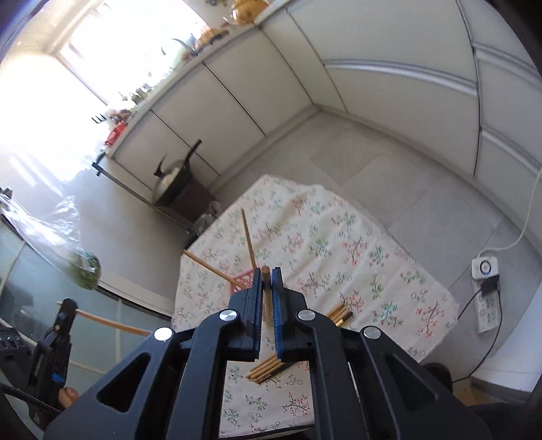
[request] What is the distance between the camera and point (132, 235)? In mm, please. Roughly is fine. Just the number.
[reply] 863
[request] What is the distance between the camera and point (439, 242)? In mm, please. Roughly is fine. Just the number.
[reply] 480
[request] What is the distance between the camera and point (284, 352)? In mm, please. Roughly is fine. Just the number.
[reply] 64
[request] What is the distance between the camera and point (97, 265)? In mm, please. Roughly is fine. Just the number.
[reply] 371
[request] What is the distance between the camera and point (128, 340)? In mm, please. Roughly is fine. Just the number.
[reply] 429
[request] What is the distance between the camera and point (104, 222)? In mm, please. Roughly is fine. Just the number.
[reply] 728
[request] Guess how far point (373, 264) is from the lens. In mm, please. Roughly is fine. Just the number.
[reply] 343
